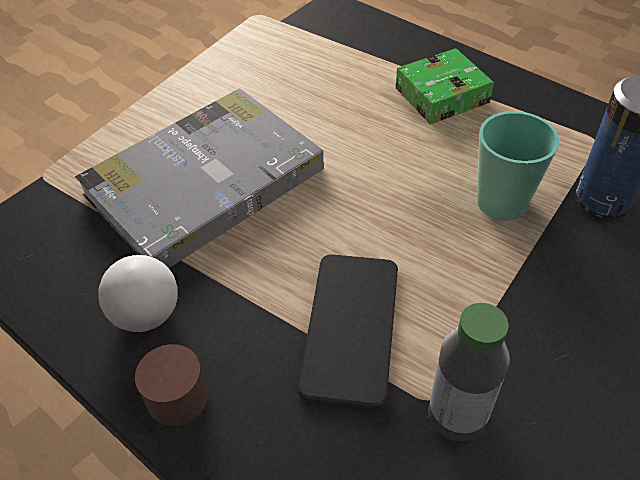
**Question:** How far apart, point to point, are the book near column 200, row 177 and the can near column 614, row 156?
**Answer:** ~38.4cm

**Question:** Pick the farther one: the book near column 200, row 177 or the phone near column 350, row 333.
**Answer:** The book.

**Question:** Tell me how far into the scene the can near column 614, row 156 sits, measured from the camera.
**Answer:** About 59.2cm from the camera.

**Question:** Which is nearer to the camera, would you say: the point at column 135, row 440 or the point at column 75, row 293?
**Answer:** The point at column 135, row 440, it seems.

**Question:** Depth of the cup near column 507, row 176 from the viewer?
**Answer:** It's 59.8cm away.

